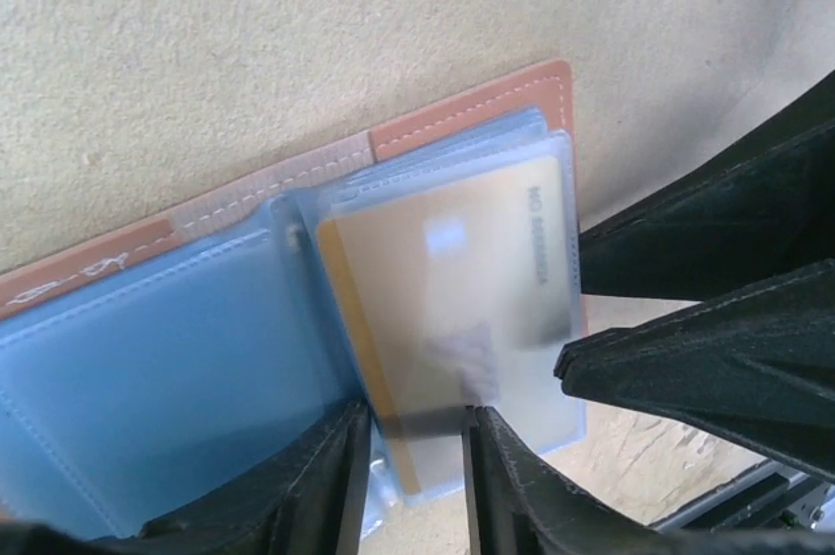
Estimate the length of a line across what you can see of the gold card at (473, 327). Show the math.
Real span ≈ 6.1 cm
Opposite edges: (357, 363), (575, 297)
Apparent span = √((575 − 357)² + (363 − 297)²) = 228 px
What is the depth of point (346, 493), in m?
0.129
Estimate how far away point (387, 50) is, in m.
0.120
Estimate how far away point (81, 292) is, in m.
0.105
